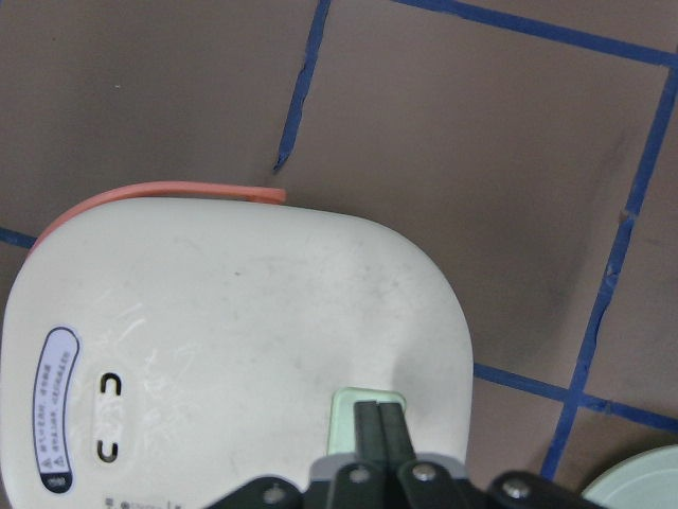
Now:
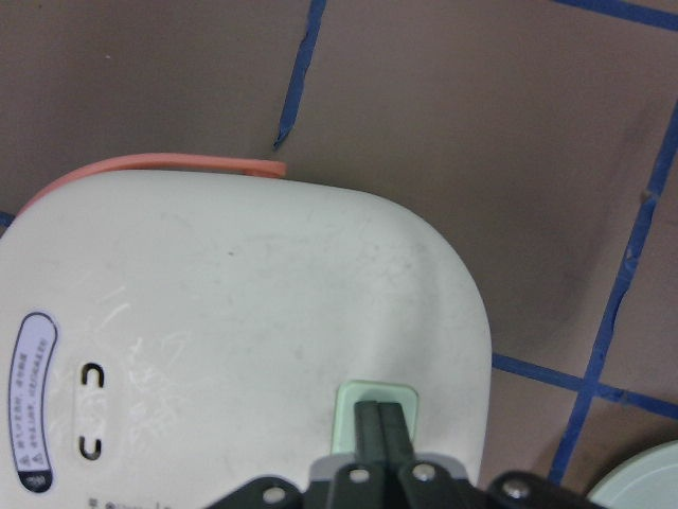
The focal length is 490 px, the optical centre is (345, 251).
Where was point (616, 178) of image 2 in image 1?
[595, 199]
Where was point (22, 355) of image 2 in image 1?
[46, 366]
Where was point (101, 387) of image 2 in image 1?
[118, 395]
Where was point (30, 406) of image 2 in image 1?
[52, 413]
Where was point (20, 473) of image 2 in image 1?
[42, 475]
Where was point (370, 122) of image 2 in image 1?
[364, 147]
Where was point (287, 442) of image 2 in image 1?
[287, 445]
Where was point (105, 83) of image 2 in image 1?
[114, 110]
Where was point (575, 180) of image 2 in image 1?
[557, 201]
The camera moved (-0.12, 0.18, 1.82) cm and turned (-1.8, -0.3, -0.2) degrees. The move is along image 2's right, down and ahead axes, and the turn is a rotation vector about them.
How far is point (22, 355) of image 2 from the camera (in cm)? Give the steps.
Match in image 1: (46, 366)
Lens distortion: small
Without the rotation = (46, 366) rotated by (1.8, 0.3, 0.2) degrees = (51, 349)
Parallax in x = 51 - 22 = 29 px
Pixels from centre = 51 - 345 = -294 px
Depth = (focal length * move right - pixels from centre * move ahead) / parallax = (490 * (-0.12) - (-294) * 1.82) / 29 = (-58.8 - (-535.08)) / 29 = 476.28 / 29 = 16.4 cm
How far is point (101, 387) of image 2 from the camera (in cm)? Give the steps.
Match in image 1: (118, 395)
Lens distortion: small
Without the rotation = (118, 395) rotated by (1.8, 0.3, 0.2) degrees = (123, 377)
Parallax in x = 123 - 101 = 22 px
Pixels from centre = 123 - 345 = -222 px
Depth = (focal length * move right - pixels from centre * move ahead) / parallax = (490 * (-0.12) - (-222) * 1.82) / 22 = (-58.8 - (-404.04)) / 22 = 345.24 / 22 = 15.7 cm
